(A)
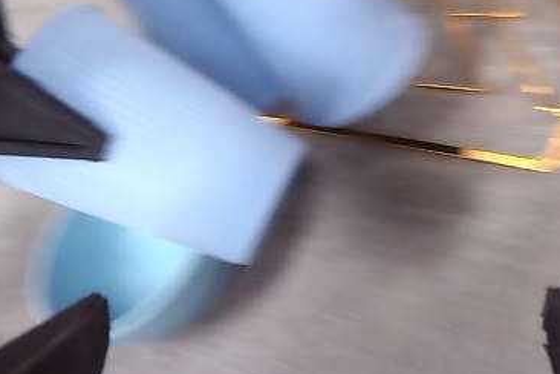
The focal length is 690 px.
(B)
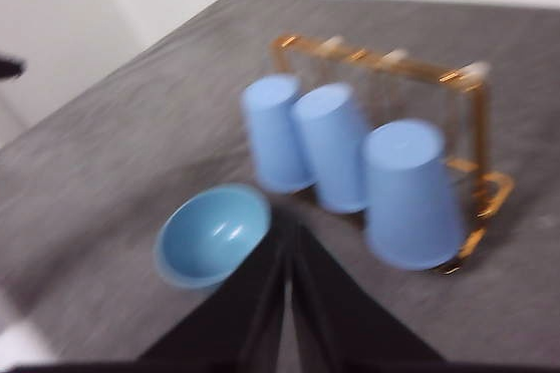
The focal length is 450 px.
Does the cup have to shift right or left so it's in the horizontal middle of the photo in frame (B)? left
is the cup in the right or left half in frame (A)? left
